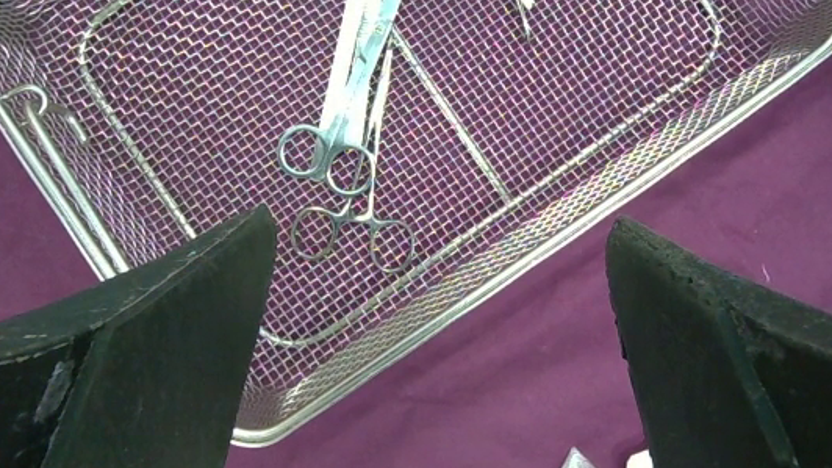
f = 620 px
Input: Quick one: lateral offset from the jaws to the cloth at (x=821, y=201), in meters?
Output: 0.216m to the right
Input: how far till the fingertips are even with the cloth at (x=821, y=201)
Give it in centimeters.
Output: around 12.1cm
